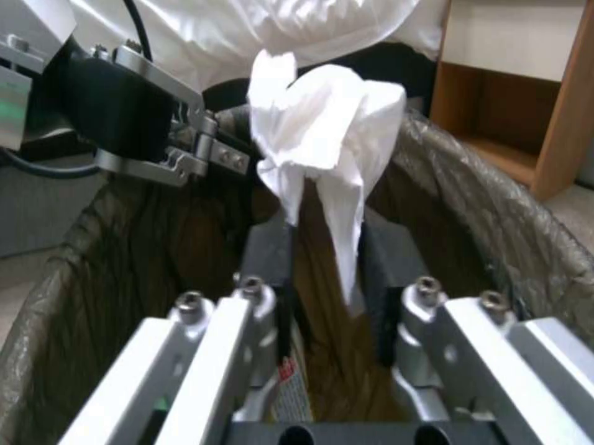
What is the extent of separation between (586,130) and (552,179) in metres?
0.15

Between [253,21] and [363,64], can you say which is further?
[363,64]

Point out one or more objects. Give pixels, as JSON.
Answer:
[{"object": "white tissue", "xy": [323, 130]}]

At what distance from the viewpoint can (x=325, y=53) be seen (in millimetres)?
729

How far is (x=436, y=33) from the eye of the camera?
0.95 metres

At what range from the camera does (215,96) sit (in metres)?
0.66

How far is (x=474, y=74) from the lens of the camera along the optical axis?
3.546ft

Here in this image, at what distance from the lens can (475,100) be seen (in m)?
1.13

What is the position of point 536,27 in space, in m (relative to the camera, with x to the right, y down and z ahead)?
(0.619, -0.379, 0.772)

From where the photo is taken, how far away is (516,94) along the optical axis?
3.524 feet

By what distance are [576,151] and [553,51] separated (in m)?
0.28

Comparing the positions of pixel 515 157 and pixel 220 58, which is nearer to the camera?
pixel 220 58

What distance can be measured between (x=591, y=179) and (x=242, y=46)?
3.841 ft

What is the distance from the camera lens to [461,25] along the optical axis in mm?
932

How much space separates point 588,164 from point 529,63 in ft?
1.30

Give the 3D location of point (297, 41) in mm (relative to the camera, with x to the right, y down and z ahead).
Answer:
(0, -306, 681)

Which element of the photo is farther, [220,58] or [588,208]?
[588,208]
